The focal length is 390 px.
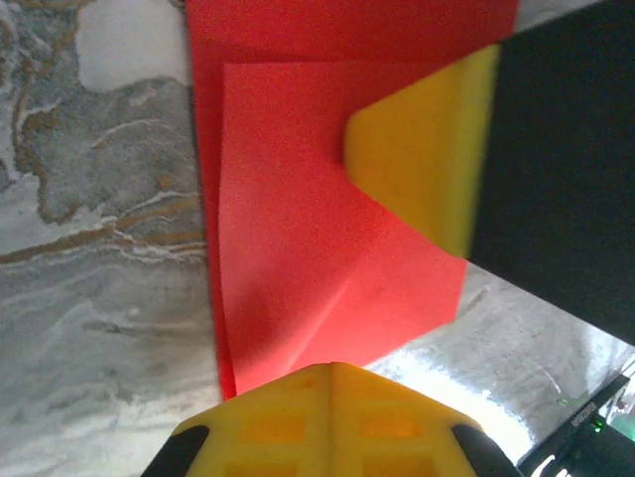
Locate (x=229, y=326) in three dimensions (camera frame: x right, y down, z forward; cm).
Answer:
(-2.3, 2.2, 9.6)

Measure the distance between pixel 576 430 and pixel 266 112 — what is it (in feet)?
1.380

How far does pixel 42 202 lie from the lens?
0.065 metres

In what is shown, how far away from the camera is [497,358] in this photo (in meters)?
0.203

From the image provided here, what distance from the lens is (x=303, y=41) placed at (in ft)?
0.263

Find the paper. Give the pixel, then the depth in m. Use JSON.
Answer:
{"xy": [289, 219], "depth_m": 0.094}

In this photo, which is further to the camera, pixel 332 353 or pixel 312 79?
pixel 332 353

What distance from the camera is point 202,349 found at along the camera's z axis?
9.4 centimetres

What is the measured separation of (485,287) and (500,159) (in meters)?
0.116

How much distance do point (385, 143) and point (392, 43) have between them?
0.030 m

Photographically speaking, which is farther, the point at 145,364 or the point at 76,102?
the point at 145,364

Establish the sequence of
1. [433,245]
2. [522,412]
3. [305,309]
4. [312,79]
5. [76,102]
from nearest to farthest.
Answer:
1. [76,102]
2. [312,79]
3. [305,309]
4. [433,245]
5. [522,412]

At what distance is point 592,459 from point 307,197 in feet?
1.338

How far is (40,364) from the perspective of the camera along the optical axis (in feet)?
0.243

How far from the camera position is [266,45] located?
0.076 m

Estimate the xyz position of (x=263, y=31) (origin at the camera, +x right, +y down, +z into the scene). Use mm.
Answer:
(-11, -40, 75)

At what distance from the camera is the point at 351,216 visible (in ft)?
0.346

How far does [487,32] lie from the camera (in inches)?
4.31
